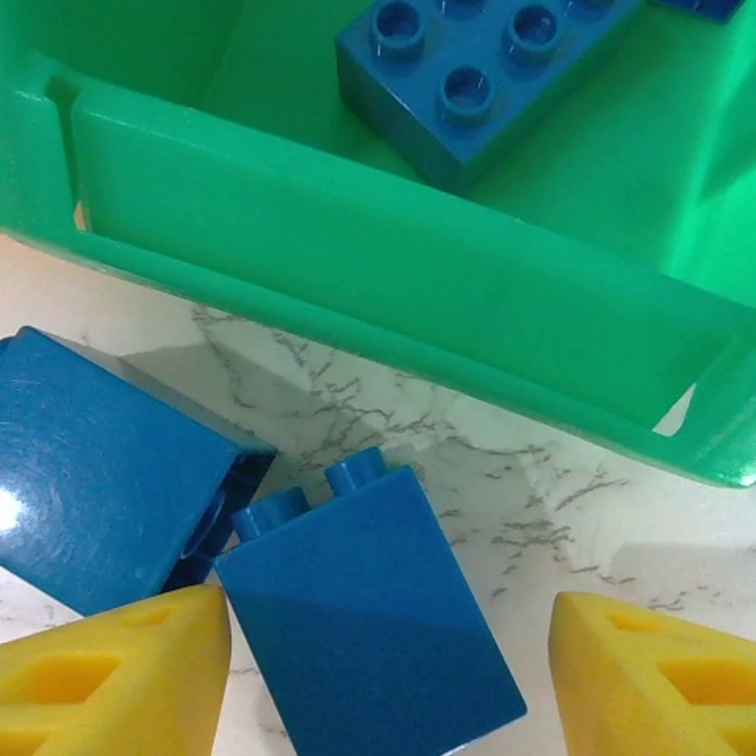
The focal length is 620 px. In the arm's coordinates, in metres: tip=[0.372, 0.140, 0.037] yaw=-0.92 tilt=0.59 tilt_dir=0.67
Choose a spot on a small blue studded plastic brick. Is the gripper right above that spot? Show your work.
Small blue studded plastic brick: pixel (342, 585)
Going straight down, the gripper lands at: (391, 622)
Error right in the picture ≈ -0.007 m
Error up in the picture ≈ 0.006 m
Picture right, in the arm's axes = (cos(yaw), sin(yaw)) = (cos(-0.92), sin(-0.92)) = (0.606, -0.796)
Picture up, in the arm's axes = (-sin(yaw), cos(yaw)) = (0.796, 0.606)
Move = error right * picture right + error up * picture up = -0.007 * (0.606, -0.796) + 0.006 * (0.796, 0.606) = (0.001, 0.009) m
New position = tip + move = (0.372, 0.140) + (0.001, 0.009) = (0.373, 0.149) m
Distance to move = sqrt(0.001^2 + 0.009^2) = 0.009 m
Lined up (within 0.02 m)? 0.009 < 0.02, so yes
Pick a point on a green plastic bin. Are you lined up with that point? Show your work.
Green plastic bin: pixel (403, 301)
Going straight down, the gripper lands at: (391, 622)
Error right in the picture ≈ 0.002 m
Error up in the picture ≈ 0.045 m
Picture right, in the arm's axes = (cos(yaw), sin(yaw)) = (cos(-0.92), sin(-0.92)) = (0.606, -0.796)
Picture up, in the arm's axes = (-sin(yaw), cos(yaw)) = (0.796, 0.606)
Move = error right * picture right + error up * picture up = 0.002 * (0.606, -0.796) + 0.045 * (0.796, 0.606) = (0.037, 0.026) m
New position = tip + move = (0.372, 0.140) + (0.037, 0.026) = (0.409, 0.166) m
Distance to move = sqrt(0.037^2 + 0.026^2) = 0.045 m
Lined up (within 0.02 m)? 0.045 >= 0.02, so no
